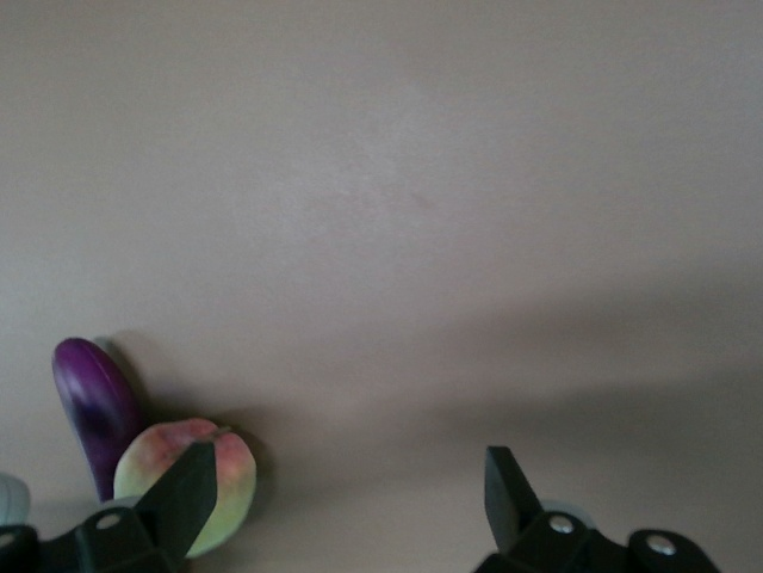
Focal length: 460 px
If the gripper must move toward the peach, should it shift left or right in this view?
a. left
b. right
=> a. left
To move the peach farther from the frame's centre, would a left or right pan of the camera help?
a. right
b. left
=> a. right
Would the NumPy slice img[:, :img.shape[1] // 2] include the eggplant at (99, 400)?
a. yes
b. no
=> a. yes
